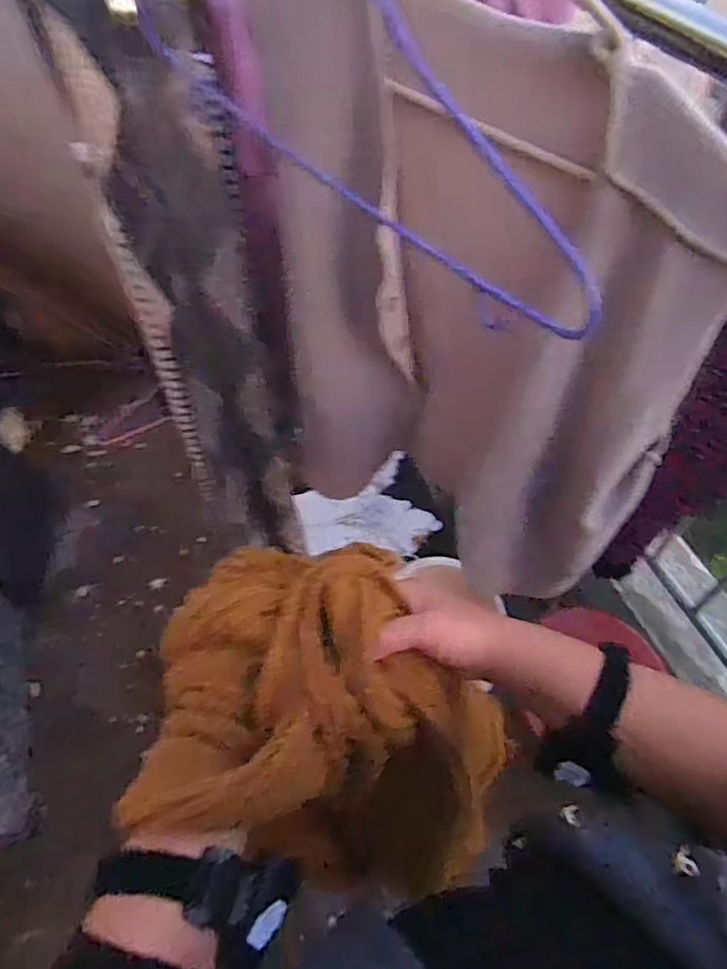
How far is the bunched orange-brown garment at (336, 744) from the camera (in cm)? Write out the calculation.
Edges: (148, 749), (509, 749)
Actual span ≈ 25.5 cm
Span in the image = 509 - 148 = 361 px
Focal length ≈ 580 px
Depth = focal length × actual span / span in the image = 580 × 25.5 / 361 = 41.0 cm
